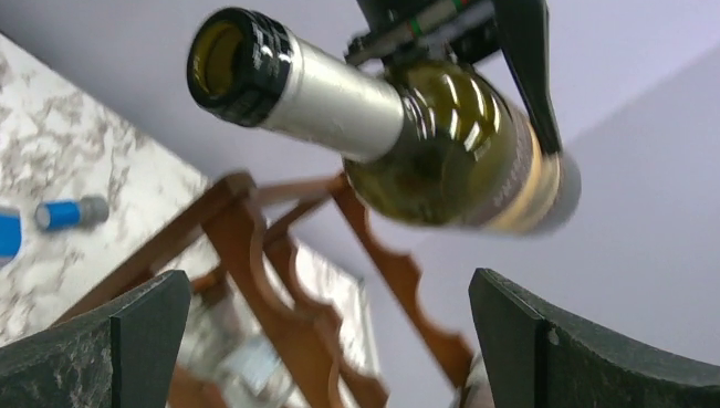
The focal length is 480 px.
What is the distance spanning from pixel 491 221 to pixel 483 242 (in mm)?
636

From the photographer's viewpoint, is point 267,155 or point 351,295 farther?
point 351,295

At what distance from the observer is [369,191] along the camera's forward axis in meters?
0.197

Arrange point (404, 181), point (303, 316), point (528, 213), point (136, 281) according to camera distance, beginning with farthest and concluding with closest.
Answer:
1. point (136, 281)
2. point (303, 316)
3. point (528, 213)
4. point (404, 181)

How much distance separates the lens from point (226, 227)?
0.307 m

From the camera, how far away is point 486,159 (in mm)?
197

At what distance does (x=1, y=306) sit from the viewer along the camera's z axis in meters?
0.398

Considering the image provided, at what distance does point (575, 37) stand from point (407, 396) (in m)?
0.600

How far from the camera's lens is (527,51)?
0.728 ft

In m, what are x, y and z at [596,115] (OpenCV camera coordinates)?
(0.391, -0.146, 0.802)

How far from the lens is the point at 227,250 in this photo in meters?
0.308

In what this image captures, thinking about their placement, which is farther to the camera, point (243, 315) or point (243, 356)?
point (243, 315)

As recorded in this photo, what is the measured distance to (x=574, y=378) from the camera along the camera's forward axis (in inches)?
3.26

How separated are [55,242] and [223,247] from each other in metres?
0.275

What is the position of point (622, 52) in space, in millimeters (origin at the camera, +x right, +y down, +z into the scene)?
(394, -227, 732)

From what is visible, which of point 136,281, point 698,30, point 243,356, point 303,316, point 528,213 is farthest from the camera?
point 698,30

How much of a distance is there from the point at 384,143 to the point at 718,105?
733 mm

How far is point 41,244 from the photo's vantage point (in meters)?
0.460

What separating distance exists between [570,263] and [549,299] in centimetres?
6.2

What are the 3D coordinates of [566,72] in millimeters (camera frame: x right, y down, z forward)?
(316, -201, 744)

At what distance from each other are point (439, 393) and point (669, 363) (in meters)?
0.705

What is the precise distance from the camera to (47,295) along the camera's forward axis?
0.435 m

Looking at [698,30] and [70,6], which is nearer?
[70,6]
